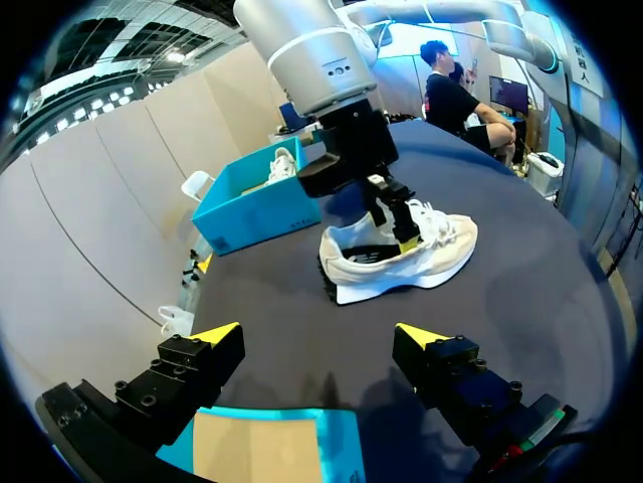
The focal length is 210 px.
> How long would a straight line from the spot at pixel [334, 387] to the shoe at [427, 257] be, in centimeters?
My estimate is 23.4 cm.
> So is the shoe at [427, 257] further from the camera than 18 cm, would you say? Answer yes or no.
yes
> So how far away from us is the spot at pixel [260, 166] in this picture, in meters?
0.752 m from the camera.
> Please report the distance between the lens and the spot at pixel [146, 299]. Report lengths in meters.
Somewhere near 1.165 m.
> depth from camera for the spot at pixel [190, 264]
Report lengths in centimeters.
Approximately 190.6 cm.
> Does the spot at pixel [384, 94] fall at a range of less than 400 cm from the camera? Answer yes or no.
yes
